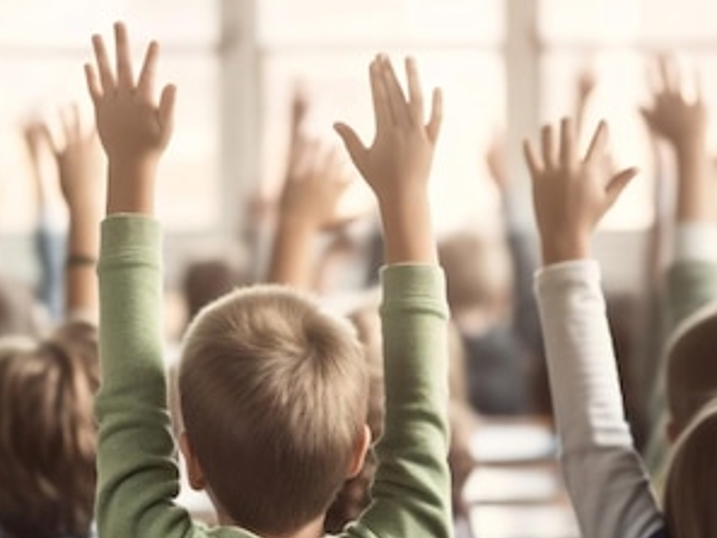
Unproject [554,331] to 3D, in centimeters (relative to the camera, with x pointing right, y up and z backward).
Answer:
(18, -6, -182)

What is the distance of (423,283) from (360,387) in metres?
0.10

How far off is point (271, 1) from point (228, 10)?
0.58 ft

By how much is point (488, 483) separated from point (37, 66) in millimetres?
4140

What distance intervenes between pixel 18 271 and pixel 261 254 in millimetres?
3185

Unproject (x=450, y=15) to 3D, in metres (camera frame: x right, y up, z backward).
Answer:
(0.35, 0.98, -7.67)

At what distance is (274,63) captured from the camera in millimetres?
7617

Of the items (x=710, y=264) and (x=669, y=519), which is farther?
(x=710, y=264)

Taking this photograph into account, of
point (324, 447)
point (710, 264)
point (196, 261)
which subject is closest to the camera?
point (324, 447)

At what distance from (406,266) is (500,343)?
3221mm

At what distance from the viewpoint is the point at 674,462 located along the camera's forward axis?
1.71 m

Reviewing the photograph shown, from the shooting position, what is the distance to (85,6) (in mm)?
7547

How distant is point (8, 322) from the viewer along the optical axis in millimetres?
3193

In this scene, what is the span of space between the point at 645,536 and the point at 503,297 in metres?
3.50

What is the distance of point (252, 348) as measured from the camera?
1.61 meters

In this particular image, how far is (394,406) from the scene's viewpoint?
1.65m

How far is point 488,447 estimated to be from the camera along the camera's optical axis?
435 centimetres

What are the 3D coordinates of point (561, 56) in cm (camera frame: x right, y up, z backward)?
(78, 82, -767)

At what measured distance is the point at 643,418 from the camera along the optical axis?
4.13 m

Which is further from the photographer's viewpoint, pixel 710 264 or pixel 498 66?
pixel 498 66

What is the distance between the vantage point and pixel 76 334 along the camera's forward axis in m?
2.36

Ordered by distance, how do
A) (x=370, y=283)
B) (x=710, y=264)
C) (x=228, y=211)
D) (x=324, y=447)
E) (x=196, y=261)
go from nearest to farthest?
(x=324, y=447) → (x=710, y=264) → (x=196, y=261) → (x=370, y=283) → (x=228, y=211)

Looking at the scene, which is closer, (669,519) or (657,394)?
(669,519)
